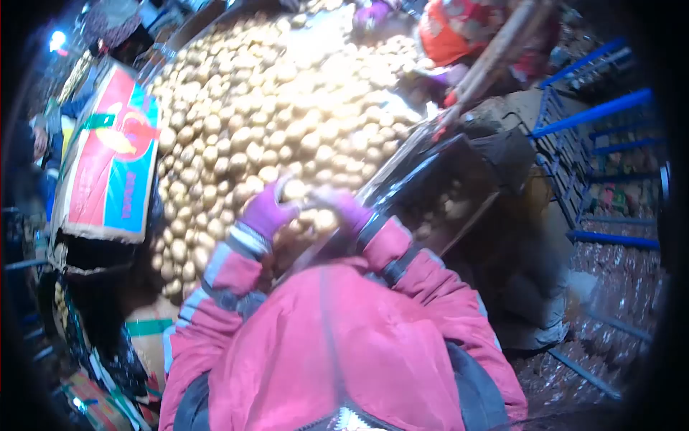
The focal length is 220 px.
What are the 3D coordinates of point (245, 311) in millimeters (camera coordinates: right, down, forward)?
(-157, 157, 327)

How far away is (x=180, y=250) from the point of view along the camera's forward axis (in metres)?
0.427

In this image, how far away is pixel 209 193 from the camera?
1.511ft

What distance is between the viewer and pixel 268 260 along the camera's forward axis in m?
0.555

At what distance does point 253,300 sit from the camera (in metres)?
0.331

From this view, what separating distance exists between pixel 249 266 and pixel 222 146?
32.2cm

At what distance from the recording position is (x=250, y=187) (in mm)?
508

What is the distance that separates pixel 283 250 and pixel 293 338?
371 millimetres

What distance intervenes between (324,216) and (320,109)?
318 mm

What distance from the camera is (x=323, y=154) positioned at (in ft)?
1.742

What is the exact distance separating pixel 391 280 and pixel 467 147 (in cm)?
69.3

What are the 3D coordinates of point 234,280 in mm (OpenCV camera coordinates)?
(-164, 97, 310)

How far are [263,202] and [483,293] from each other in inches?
138.35

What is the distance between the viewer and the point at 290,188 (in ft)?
1.335

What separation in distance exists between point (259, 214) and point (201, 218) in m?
0.241

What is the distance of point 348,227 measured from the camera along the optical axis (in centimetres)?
41.1

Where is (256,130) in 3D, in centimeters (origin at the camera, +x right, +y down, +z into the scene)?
(-20.7, -21.9, 49.4)

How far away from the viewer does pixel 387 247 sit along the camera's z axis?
391 mm
